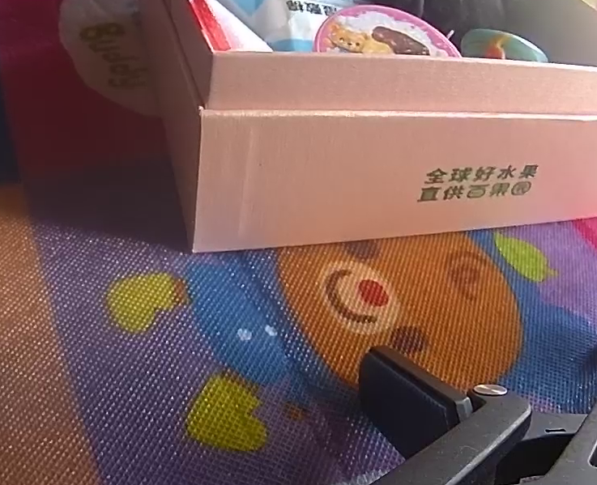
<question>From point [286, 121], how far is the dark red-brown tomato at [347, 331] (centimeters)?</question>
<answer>Not found.</answer>
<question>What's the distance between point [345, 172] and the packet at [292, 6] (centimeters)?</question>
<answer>8.9 cm.</answer>
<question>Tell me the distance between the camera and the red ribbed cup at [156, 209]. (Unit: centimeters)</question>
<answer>Not found.</answer>
